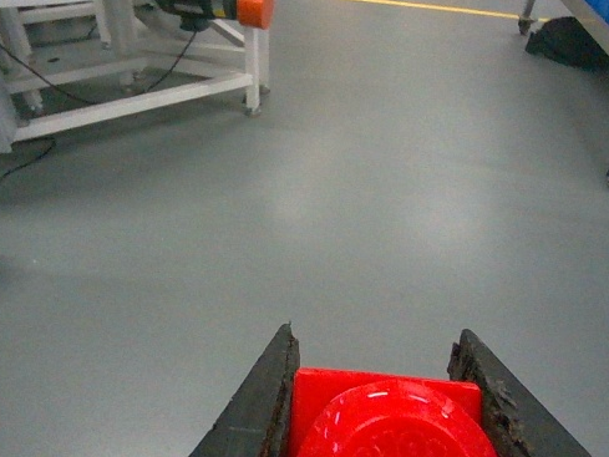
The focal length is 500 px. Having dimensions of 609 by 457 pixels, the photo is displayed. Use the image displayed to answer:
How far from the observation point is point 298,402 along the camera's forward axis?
87 millimetres

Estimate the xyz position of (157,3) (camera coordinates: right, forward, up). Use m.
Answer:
(-0.476, 1.641, 0.733)

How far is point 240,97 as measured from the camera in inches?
83.36

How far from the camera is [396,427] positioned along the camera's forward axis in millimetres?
71

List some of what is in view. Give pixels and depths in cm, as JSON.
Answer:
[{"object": "red block", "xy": [389, 448], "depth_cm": 6.9}]

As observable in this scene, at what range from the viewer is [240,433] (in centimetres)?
6.7

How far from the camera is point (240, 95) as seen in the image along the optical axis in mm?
2135

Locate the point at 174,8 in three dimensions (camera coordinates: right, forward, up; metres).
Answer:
(-0.420, 1.641, 0.717)

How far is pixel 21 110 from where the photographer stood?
187.1 centimetres

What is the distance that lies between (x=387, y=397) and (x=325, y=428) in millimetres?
11

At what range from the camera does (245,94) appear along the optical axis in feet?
6.48

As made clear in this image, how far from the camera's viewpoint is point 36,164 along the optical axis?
67.63 inches

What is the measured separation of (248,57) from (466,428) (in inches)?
75.76
